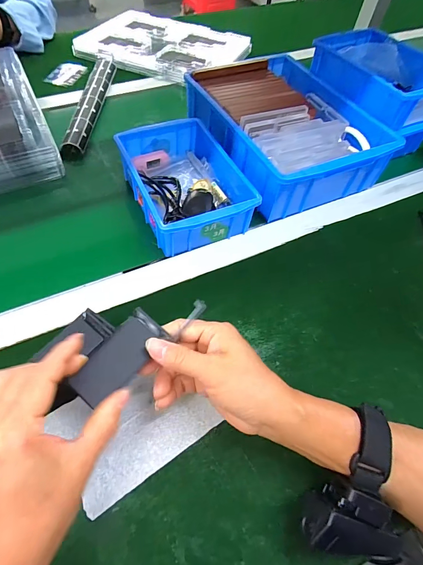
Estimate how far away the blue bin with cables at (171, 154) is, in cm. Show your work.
Edges: (162, 122), (216, 241)
Actual span ≈ 18.1 cm
Apparent span = √((216 − 162)² + (241 − 122)²) = 131 px
Focal length ≈ 330 px
Depth = focal length × actual span ÷ apparent span = 330 × 18.1 ÷ 131 = 45.6 cm
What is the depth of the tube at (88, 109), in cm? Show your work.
Edges: (108, 58), (68, 161)
Actual span ≈ 20.8 cm
Apparent span = √((108 − 68)² + (161 − 58)²) = 110 px
Depth = focal length × actual span ÷ apparent span = 330 × 20.8 ÷ 110 = 62.4 cm
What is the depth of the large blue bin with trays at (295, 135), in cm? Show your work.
Edges: (185, 79), (404, 145)
Actual span ≈ 35.7 cm
Apparent span = √((404 − 185)² + (145 − 79)²) = 229 px
Depth = focal length × actual span ÷ apparent span = 330 × 35.7 ÷ 229 = 51.4 cm
